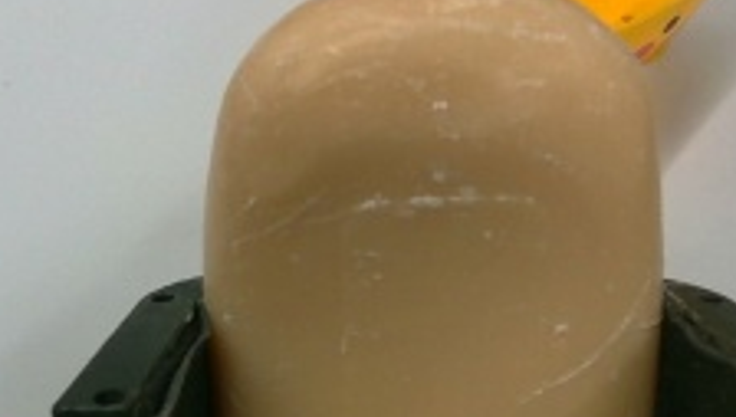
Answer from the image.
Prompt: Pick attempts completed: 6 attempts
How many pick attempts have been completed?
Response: A total of 6 pick attempts have been completed.

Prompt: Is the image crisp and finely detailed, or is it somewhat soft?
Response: The image is somewhat soft and lacks fine detail.

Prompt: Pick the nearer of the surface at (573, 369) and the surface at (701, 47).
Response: the surface at (573, 369)

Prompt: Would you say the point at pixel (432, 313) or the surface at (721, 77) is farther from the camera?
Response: the surface at (721, 77)

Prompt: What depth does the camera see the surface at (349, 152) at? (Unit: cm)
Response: 7.7 centimetres

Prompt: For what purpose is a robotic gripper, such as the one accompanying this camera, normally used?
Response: Grasping and holding objects.

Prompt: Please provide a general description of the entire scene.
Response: A smooth, tan, rounded object with pale scratches and scuffs dominates the view, with dark mechanical parts on either side of it. Part of a yellow-orange item with darker spots is visible at the upper right. The background is a plain, pale surface.

